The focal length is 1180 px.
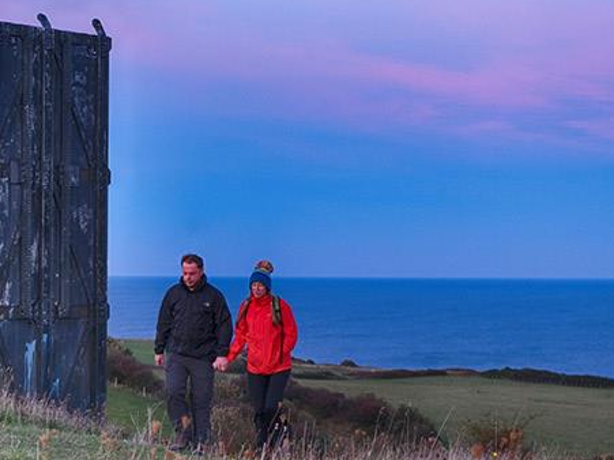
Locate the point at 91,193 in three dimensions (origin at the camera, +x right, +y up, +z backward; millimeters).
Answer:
(-3201, 539, -17457)

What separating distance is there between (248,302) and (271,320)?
0.41 m

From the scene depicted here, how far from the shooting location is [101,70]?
17.6m

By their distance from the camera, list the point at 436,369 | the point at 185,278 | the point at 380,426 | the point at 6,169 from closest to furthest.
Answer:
the point at 185,278 → the point at 6,169 → the point at 380,426 → the point at 436,369

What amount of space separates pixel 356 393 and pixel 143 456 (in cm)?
1393

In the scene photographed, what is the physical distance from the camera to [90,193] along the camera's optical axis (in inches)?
687

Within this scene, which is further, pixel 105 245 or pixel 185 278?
pixel 105 245

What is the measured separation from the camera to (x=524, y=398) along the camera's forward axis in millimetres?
24693

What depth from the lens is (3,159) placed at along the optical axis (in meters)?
16.5

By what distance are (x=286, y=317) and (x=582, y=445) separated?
10.5 meters

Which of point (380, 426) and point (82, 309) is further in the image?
point (380, 426)

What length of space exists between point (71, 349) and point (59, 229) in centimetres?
180

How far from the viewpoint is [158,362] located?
1283 cm

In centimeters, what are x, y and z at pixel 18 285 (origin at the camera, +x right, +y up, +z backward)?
(-414, -79, -1671)

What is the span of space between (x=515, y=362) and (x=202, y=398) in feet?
186

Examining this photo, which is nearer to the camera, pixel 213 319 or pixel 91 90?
pixel 213 319

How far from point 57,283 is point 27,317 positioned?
71cm

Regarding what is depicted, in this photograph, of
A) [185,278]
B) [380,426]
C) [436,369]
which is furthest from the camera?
[436,369]

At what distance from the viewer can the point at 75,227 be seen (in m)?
17.3

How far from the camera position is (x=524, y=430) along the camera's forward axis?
19.8m

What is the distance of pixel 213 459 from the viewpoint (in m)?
9.41

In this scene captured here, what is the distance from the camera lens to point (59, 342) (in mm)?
17148

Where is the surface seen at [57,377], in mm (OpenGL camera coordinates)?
(-3668, -2174, -17160)
